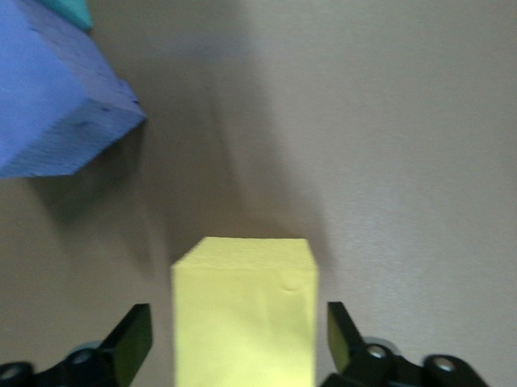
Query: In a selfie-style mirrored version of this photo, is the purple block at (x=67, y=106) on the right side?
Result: yes
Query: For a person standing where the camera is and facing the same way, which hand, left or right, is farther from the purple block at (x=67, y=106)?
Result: right
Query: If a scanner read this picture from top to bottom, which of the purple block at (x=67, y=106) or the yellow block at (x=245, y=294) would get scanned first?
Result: the purple block
